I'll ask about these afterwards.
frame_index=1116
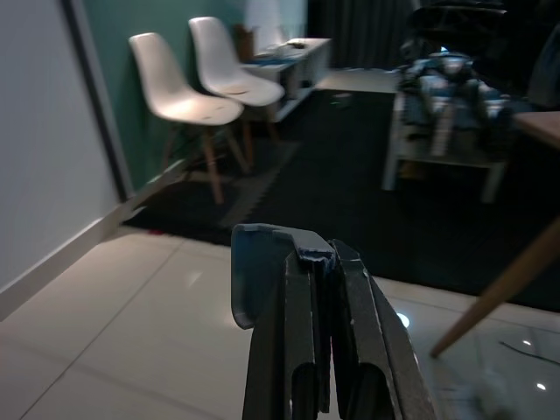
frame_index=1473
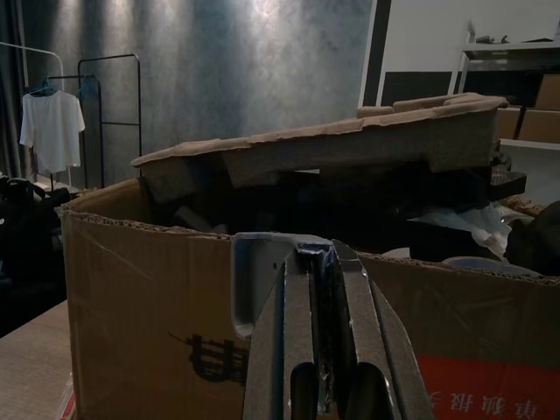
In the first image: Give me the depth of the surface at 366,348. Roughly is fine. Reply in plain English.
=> Approximately 68 millimetres.
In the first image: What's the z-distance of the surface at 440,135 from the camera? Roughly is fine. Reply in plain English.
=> Roughly 1245 millimetres from the viewpoint.
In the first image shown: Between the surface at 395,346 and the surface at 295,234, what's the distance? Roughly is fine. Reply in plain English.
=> Somewhere around 49 millimetres.
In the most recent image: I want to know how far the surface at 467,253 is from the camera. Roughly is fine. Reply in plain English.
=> Somewhere near 308 millimetres.
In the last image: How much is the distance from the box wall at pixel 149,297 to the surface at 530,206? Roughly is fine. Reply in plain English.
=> That's roughly 468 millimetres.
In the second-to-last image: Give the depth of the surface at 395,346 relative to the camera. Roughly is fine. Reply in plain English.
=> It's 71 millimetres away.
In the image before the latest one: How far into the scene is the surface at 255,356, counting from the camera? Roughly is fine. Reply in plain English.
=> Roughly 72 millimetres from the viewpoint.
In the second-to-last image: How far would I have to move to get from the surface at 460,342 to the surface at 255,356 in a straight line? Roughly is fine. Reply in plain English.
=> Straight line: 1132 millimetres.
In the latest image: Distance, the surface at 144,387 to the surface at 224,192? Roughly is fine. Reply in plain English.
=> Roughly 180 millimetres in a straight line.
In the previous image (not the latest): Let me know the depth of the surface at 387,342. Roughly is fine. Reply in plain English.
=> Depth: 72 millimetres.
